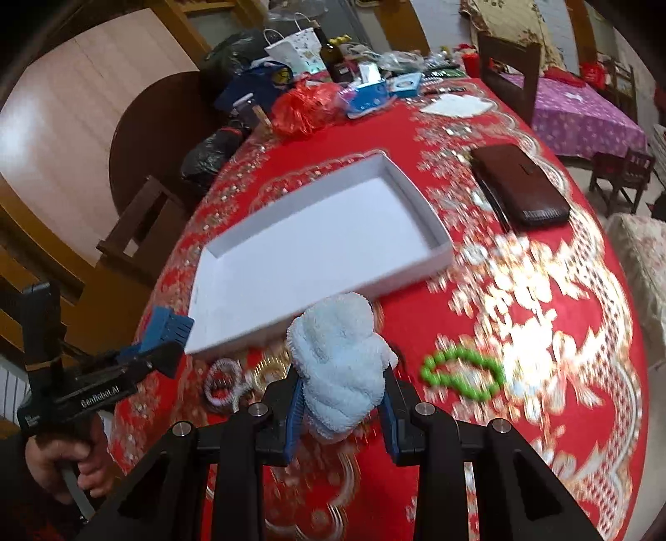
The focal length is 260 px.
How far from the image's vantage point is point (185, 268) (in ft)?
1.556

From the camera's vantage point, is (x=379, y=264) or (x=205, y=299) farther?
(x=205, y=299)

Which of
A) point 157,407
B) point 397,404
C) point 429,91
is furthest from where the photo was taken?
point 429,91

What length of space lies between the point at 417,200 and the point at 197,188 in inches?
35.44

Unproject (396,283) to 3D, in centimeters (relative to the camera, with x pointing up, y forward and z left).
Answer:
(1.2, 24.1, -5.8)

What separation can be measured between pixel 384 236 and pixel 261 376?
0.695ft

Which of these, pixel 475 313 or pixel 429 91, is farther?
pixel 429 91

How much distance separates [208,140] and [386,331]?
107.0cm

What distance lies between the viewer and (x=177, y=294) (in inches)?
17.27

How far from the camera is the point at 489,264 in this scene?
8.74 inches

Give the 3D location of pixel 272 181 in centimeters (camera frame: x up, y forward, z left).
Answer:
(24.8, 50.6, 13.7)

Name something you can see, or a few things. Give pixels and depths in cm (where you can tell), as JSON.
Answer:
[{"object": "tray", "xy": [316, 246], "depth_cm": 32.9}, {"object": "rolled pale blue cloth", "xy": [341, 362]}, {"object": "dark brown case", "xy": [520, 187], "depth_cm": 22.5}, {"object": "silver bracelet", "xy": [224, 382]}, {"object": "green bead bracelet", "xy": [460, 374]}]

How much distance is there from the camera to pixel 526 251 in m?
0.208

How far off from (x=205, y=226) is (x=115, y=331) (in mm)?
590

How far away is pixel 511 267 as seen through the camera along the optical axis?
0.209m

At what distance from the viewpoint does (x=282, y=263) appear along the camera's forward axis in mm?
340

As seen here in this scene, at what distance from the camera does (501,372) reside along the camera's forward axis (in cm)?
16.6

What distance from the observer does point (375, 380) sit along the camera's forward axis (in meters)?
0.089
